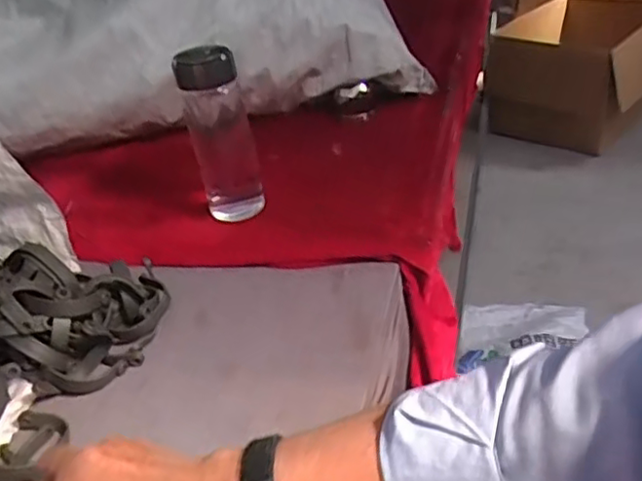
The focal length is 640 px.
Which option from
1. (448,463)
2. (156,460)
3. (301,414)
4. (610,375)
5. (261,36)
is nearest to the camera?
(610,375)

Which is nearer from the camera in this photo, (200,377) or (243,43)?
(200,377)

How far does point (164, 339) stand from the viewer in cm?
64.1

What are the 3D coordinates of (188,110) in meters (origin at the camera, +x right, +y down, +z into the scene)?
(-0.161, -0.158, 0.794)

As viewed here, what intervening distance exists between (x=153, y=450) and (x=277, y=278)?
32.8cm

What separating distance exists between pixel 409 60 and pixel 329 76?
0.136 meters

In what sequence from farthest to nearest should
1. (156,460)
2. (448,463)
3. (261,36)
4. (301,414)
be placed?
(261,36) → (301,414) → (156,460) → (448,463)

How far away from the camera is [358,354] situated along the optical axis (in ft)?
2.027

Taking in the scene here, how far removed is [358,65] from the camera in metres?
1.067

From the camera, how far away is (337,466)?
0.362m

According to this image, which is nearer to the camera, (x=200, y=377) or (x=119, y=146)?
(x=200, y=377)

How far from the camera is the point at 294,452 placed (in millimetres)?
383

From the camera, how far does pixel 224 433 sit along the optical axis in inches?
21.93

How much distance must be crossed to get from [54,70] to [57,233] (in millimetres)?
385

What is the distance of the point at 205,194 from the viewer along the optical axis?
85.9 cm

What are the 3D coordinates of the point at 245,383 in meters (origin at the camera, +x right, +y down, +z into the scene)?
(-0.069, 0.131, 0.597)

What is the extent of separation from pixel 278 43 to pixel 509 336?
91.2 cm

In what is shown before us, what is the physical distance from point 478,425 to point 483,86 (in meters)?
2.647

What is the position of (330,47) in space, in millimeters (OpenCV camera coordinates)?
(16, -318, 1060)

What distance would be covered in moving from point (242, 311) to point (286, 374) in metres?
0.108

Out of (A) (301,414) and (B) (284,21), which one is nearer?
(A) (301,414)

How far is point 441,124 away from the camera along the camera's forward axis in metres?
1.098

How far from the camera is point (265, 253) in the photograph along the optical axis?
0.751 m
